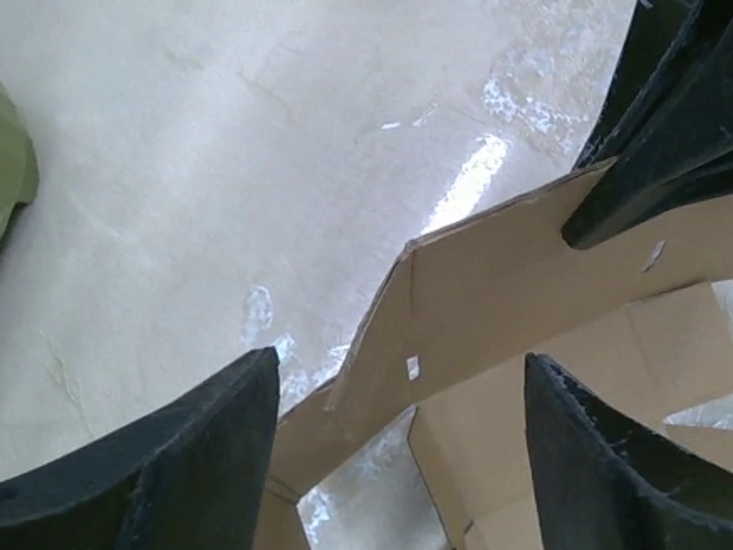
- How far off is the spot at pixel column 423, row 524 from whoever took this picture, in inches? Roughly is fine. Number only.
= 12
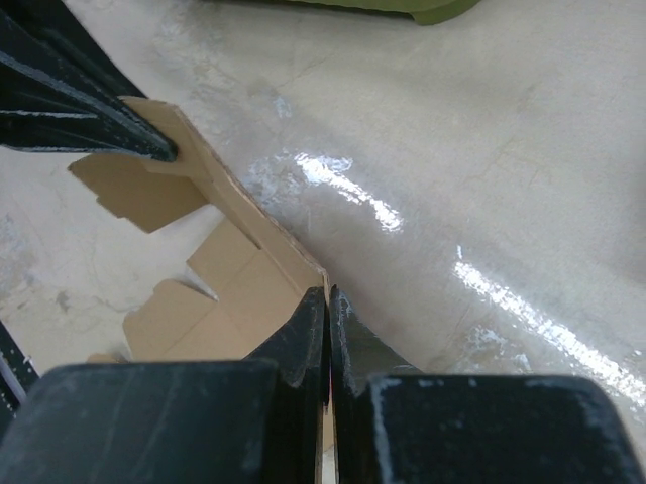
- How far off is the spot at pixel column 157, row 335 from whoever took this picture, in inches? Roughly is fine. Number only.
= 13
